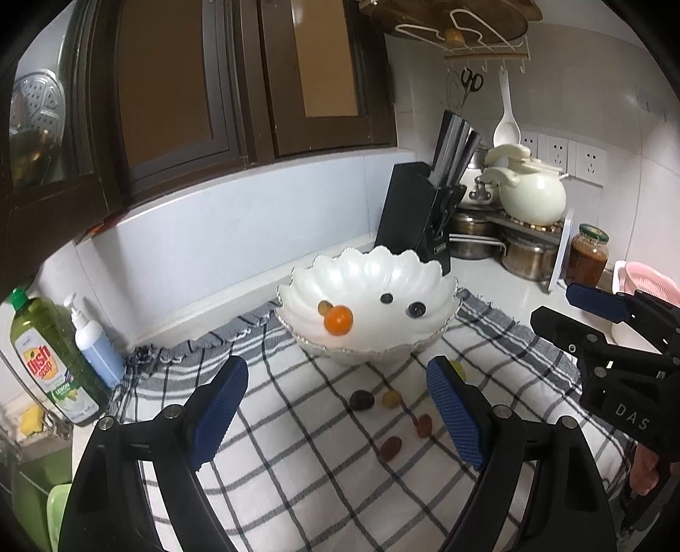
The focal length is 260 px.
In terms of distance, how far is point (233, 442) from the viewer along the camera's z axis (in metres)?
0.260

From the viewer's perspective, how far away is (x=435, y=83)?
502mm

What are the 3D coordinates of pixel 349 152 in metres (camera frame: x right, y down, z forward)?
(0.030, -0.314, 0.545)

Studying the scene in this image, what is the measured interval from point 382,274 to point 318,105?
0.407m

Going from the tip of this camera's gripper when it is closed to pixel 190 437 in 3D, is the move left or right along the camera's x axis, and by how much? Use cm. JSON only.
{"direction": "left", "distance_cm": 4.4}

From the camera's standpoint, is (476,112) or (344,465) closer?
(344,465)

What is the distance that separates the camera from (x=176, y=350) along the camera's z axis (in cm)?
38.9

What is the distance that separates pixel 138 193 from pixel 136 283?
19.7cm

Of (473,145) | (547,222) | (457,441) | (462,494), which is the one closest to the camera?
(457,441)

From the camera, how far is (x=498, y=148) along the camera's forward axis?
0.387 meters

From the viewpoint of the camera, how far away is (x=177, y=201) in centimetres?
34.5

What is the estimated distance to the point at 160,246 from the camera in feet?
1.164

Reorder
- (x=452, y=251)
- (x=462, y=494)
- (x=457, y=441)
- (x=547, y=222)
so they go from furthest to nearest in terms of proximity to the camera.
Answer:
(x=452, y=251)
(x=547, y=222)
(x=462, y=494)
(x=457, y=441)

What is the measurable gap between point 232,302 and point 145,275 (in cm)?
17.3

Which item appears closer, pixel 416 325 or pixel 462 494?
pixel 462 494

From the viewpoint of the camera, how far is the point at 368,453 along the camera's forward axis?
0.241 metres

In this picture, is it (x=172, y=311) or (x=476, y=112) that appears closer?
(x=172, y=311)

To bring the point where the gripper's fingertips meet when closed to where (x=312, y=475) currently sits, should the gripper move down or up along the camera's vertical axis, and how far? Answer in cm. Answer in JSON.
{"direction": "down", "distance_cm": 16.1}

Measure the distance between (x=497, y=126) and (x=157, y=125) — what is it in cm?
74.0

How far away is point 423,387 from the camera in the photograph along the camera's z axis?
0.308 meters

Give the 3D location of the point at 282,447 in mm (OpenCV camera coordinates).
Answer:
(-62, 181, 255)

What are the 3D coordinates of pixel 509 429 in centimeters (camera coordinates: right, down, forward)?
(5.3, 4.3, 5.8)

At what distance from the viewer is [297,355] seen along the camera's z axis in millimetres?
382

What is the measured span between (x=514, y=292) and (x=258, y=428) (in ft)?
1.699

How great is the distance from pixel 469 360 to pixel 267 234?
1.323 feet

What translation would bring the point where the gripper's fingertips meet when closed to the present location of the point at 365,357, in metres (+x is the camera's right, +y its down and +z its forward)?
(0.033, 0.045, 0.166)

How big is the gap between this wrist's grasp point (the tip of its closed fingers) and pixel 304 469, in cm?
19.0
